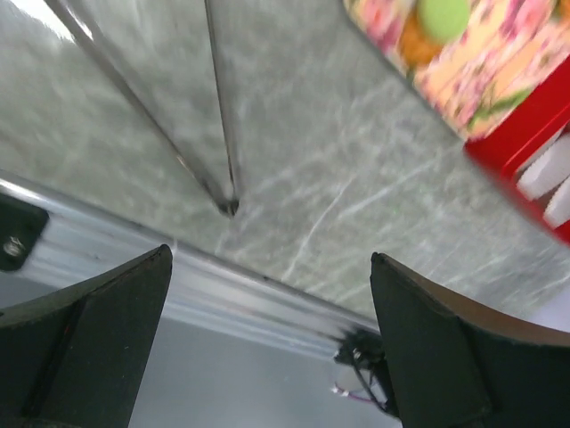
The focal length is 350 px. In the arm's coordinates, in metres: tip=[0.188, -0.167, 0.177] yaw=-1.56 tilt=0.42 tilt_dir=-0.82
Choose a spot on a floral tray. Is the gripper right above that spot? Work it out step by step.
Floral tray: at (476, 78)
Where the gripper would land: (214, 124)
Gap right in the picture ≈ 0.238 m
Gap up in the picture ≈ 0.024 m
Picture right, in the arm's axes = (cos(yaw), sin(yaw)) = (cos(-1.56), sin(-1.56)) = (0.011, -1.000)
Picture up, in the arm's axes = (-sin(yaw), cos(yaw)) = (1.000, 0.011)
Move = gap right · picture right + gap up · picture up = 0.238 · (0.011, -1.000) + 0.024 · (1.000, 0.011) = (0.027, -0.238) m
New position = tip + move = (0.188, -0.167) + (0.027, -0.238) = (0.215, -0.405) m
Distance to move = √(0.027² + (-0.238)²) = 0.240 m
Lined up (within 0.02 m)? 0.240 ≥ 0.02, so no
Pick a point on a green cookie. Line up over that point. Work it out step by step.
Green cookie: at (443, 18)
Where the gripper would land: (214, 124)
Gap right in the picture ≈ 0.173 m
Gap up in the picture ≈ 0.075 m
Picture right, in the arm's axes = (cos(yaw), sin(yaw)) = (cos(-1.56), sin(-1.56)) = (0.011, -1.000)
Picture up, in the arm's axes = (-sin(yaw), cos(yaw)) = (1.000, 0.011)
Move = gap right · picture right + gap up · picture up = 0.173 · (0.011, -1.000) + 0.075 · (1.000, 0.011) = (0.077, -0.172) m
New position = tip + move = (0.188, -0.167) + (0.077, -0.172) = (0.265, -0.339) m
Distance to move = √(0.077² + (-0.172)²) = 0.188 m
Lined up to begin with (within 0.02 m)? 0.188 ≥ 0.02, so no
